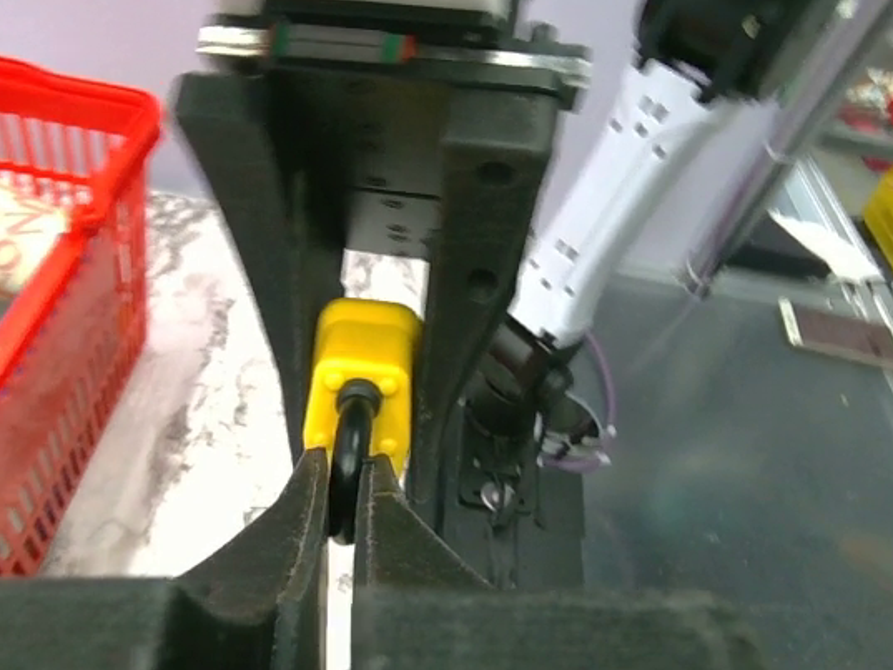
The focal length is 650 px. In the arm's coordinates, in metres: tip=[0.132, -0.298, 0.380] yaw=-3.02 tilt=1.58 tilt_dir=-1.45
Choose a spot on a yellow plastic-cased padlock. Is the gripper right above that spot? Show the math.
Yellow plastic-cased padlock: at (366, 339)
Going straight down, the gripper lands at: (349, 467)
Gap right in the picture ≈ 0.003 m
Gap up in the picture ≈ 0.031 m
Picture right, in the arm's axes = (cos(yaw), sin(yaw)) = (cos(-3.02), sin(-3.02)) = (-0.993, -0.121)
Picture up, in the arm's axes = (-sin(yaw), cos(yaw)) = (0.121, -0.993)
Move = gap right · picture right + gap up · picture up = 0.003 · (-0.993, -0.121) + 0.031 · (0.121, -0.993) = (0.001, -0.031) m
New position = tip + move = (0.132, -0.298) + (0.001, -0.031) = (0.133, -0.329) m
Distance to move = √(0.001² + (-0.031)²) = 0.031 m
Lined up (within 0.02 m)? 0.031 ≥ 0.02, so no
